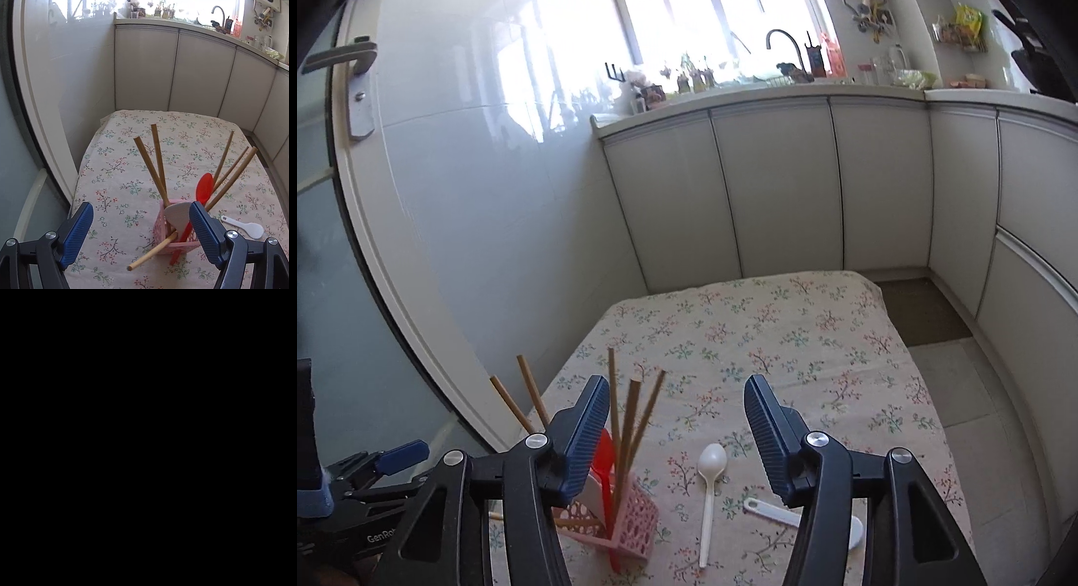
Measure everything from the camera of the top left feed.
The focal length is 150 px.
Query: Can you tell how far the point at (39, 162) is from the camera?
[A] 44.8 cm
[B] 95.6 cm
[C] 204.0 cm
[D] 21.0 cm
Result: D
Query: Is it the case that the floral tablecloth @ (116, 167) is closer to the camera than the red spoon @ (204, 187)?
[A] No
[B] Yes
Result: A
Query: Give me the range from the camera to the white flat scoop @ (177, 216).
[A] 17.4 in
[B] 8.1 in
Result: B
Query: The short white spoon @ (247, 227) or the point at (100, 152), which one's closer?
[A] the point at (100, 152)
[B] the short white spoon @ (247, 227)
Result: B
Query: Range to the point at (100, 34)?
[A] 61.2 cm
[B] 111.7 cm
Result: A
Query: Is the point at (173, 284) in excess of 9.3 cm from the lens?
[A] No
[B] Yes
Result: B
